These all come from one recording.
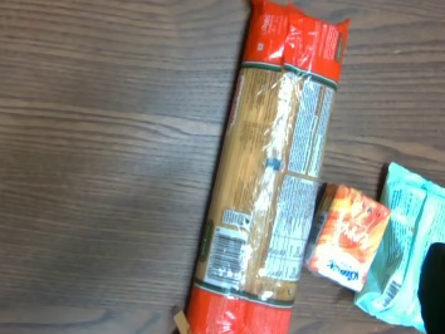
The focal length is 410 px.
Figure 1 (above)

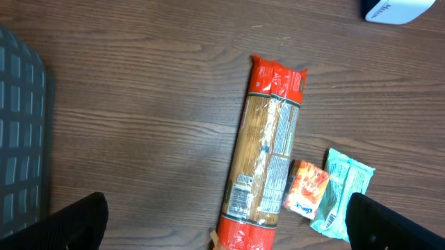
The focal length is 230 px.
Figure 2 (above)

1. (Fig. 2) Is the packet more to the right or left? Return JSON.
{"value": "right"}
